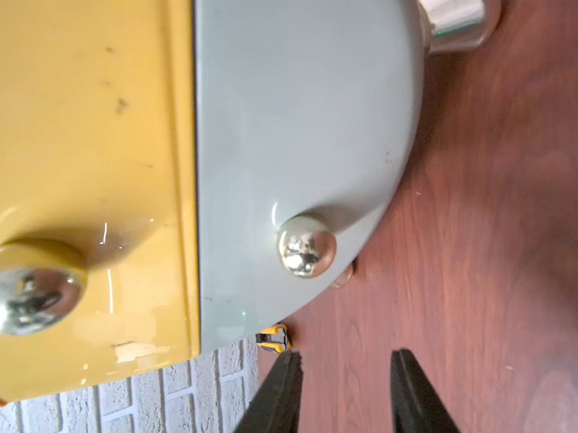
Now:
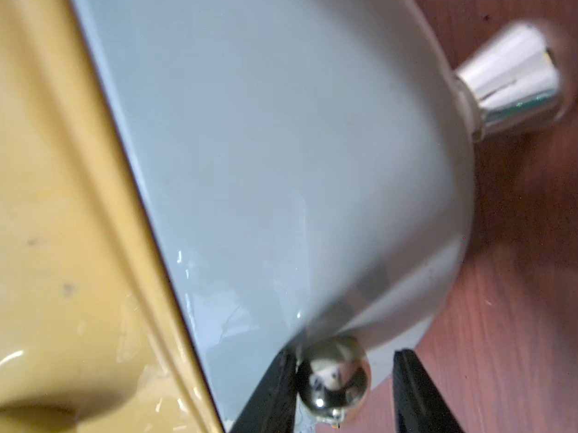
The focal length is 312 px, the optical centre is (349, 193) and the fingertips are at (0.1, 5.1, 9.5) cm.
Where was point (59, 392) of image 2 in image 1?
[78, 227]
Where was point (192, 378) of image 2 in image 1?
[190, 234]
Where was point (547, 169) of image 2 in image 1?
[470, 83]
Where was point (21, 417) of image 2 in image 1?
[42, 247]
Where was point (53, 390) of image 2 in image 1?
[74, 223]
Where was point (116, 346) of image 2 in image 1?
[141, 178]
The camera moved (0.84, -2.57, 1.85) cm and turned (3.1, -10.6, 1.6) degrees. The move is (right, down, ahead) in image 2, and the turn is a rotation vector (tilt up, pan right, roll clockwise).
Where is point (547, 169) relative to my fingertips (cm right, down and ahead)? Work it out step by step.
Match in image 1: (470, 83)
Lens distortion: small, but non-square pixels can throw off triangulation
Estimated depth ≈ 8.5 cm
Right of the camera = (x - centre x) * depth / focal length = (547 - 349) * 8.5 / 312 = 5.4 cm
Down from the camera = (y - centre y) * depth / focal length = (169 - 193) * 8.5 / 312 = -0.7 cm
Offset = (right, down, depth) - fingertips = (5.4, -0.7, 8.5) - (0.1, 5.1, 9.5) = (5.3, -5.8, -1.0) cm
Between the fingers? no
